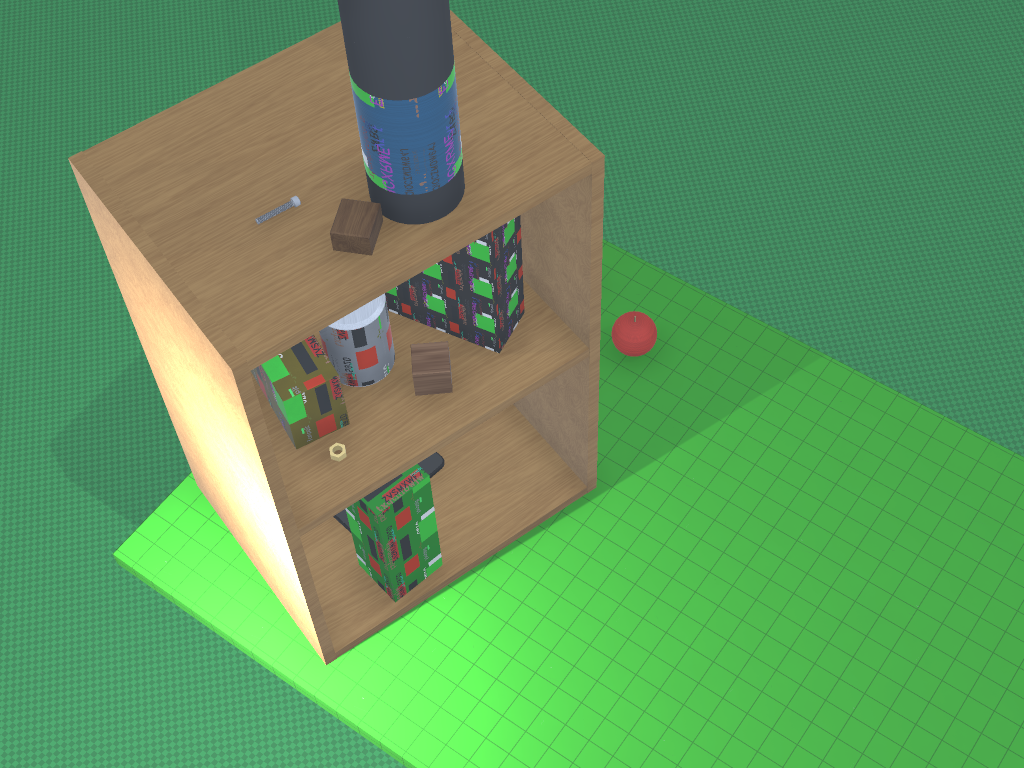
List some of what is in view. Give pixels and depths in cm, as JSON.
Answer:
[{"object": "block", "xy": [356, 226], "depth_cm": 133.9}, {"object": "bolt", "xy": [279, 209], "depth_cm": 137.9}]

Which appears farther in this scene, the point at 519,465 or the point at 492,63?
the point at 519,465

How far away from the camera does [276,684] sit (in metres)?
2.539

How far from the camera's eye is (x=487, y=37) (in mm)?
3403

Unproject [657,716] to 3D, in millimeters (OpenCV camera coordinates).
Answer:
(165, 377, 1731)

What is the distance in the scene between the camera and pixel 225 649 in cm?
257.8

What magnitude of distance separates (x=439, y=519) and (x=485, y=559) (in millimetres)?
76

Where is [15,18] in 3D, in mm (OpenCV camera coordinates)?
(-1135, -835, 3490)

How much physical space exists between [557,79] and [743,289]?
686 millimetres

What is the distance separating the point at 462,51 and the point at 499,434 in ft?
1.931

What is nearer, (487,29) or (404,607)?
(404,607)

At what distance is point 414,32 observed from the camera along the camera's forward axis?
3.905 feet

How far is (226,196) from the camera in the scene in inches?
55.09

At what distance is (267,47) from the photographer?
11.181 ft

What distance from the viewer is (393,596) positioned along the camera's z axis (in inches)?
70.69

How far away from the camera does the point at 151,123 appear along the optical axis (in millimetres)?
1455

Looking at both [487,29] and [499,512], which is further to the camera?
[487,29]

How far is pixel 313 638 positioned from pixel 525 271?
19.12 inches
